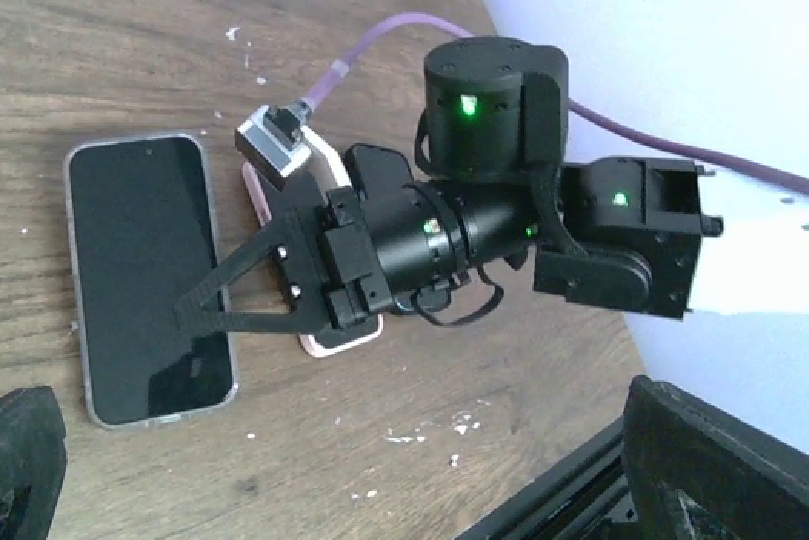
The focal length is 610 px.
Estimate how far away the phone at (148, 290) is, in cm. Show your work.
Real span ≈ 15.6 cm
Edge pixels: (130, 139), (165, 421)
Apparent span = √((165 - 130)² + (421 - 139)²) = 284 px
Distance = focal length · real span / apparent span = 610 · 15.6 / 284 = 33.5 cm
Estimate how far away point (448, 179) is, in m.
0.330
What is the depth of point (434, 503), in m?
0.427
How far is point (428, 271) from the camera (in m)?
0.322
